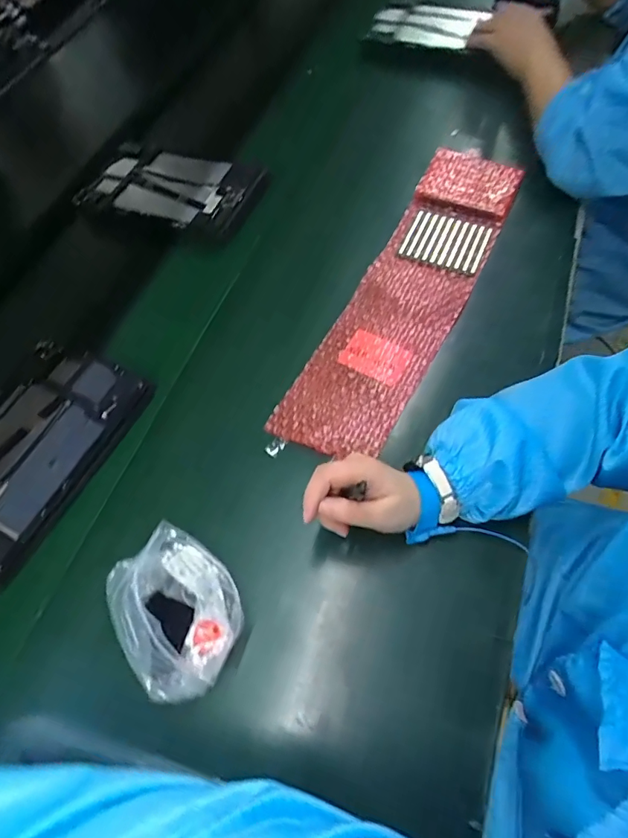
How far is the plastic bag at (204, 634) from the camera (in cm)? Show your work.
Endpoints: (166, 521), (166, 703)
Real size ≈ 14.7 cm
Apparent size = 703 − 521 = 182 px
Focal length ≈ 470 px
Distance = focal length × real size / apparent size = 470 × 14.7 / 182 = 38.0 cm
